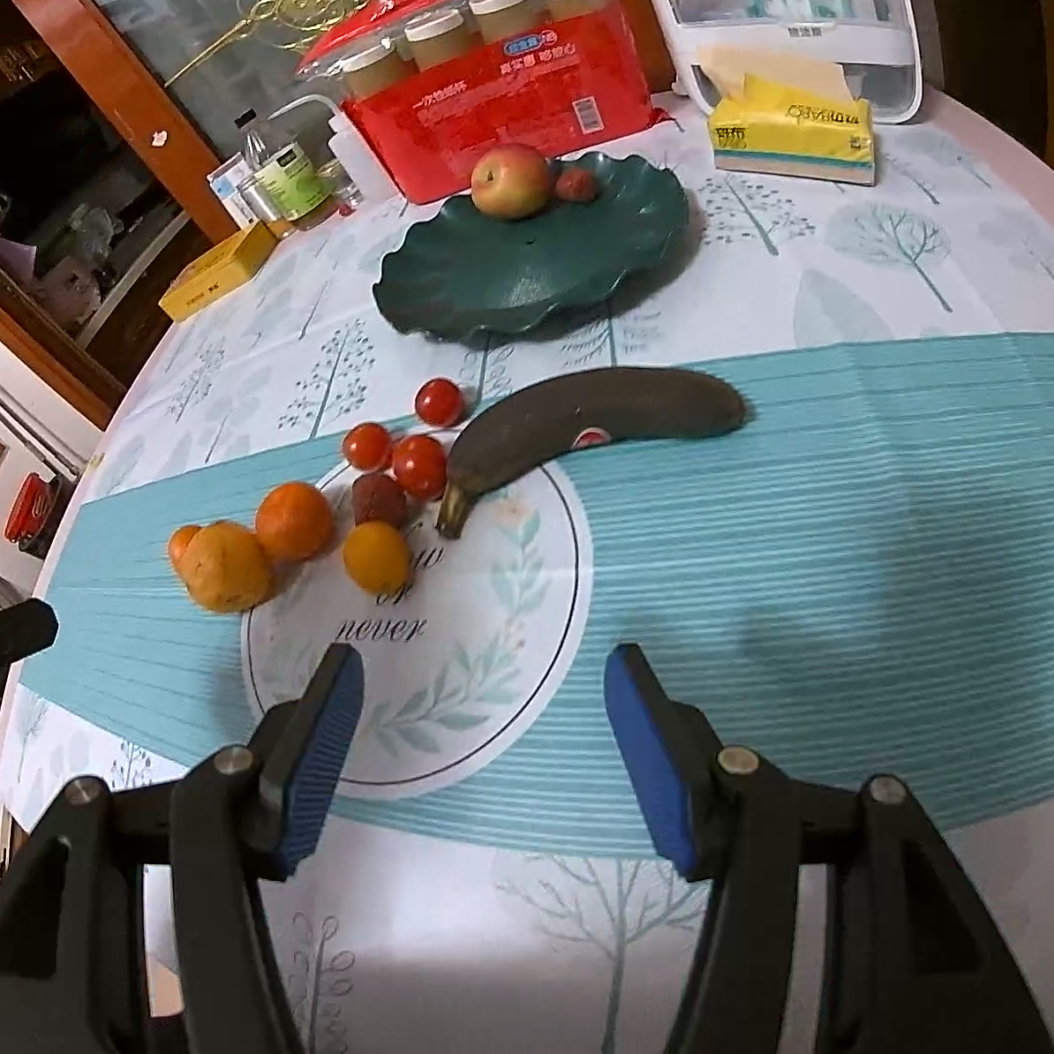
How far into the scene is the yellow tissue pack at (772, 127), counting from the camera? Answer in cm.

28.4 cm

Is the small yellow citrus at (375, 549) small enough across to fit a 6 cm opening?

yes

